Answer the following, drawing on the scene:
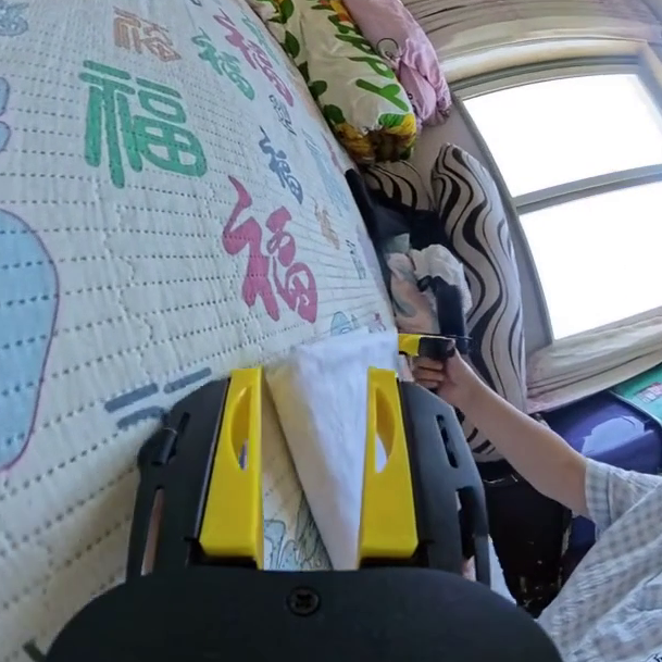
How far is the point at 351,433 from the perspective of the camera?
0.555 ft

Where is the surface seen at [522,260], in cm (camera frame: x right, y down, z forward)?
(67.6, -26.2, 95.5)

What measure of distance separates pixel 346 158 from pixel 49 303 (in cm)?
77.1

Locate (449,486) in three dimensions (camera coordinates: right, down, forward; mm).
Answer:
(32, 40, 71)

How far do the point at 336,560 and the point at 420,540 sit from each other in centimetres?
11.5

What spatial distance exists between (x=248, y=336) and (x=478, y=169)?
0.911 metres

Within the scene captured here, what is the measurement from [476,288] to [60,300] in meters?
0.688

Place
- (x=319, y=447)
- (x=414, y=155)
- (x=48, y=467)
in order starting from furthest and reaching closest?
(x=414, y=155) → (x=319, y=447) → (x=48, y=467)

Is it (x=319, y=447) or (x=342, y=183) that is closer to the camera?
(x=319, y=447)

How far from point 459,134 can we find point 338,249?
1.039 metres

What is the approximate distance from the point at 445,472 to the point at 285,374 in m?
0.086

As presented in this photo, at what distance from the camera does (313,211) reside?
11.48 inches

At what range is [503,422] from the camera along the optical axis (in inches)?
15.65

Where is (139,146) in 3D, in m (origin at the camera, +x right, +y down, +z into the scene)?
(-0.086, -0.088, 0.110)

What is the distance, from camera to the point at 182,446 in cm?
7.8

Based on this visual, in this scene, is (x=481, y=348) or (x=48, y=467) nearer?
(x=48, y=467)

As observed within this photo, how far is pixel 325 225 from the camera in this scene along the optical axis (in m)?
0.314

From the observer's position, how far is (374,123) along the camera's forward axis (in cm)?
63.1

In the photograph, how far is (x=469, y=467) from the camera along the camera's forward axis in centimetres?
7.6

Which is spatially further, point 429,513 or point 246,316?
point 246,316

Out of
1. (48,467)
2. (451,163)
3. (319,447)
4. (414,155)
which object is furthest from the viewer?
(414,155)

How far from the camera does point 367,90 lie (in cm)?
61.2

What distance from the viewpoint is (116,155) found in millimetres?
97
